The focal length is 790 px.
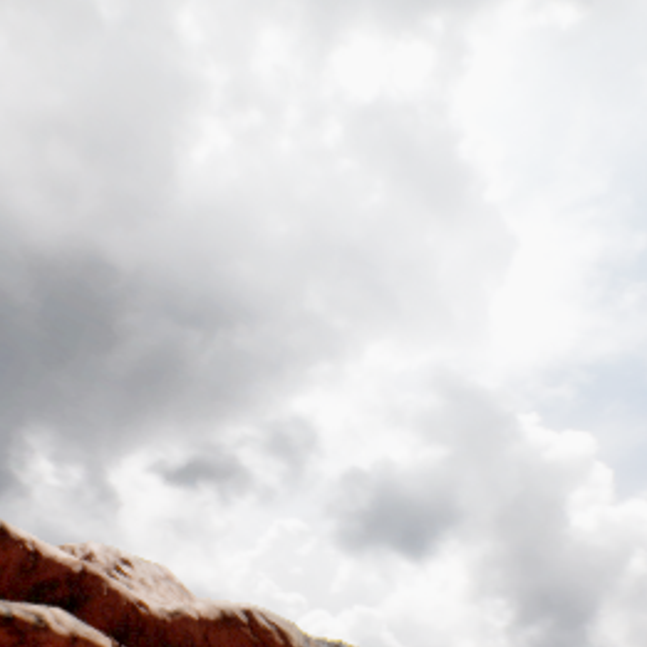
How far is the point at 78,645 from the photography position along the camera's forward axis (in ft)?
82.0

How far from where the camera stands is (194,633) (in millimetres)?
30421

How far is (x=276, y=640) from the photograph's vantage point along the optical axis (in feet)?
106

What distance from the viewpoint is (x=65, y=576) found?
93.8 feet

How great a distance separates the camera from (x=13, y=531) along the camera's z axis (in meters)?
28.5

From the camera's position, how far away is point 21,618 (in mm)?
23940

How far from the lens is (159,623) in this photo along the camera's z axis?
29.8 meters
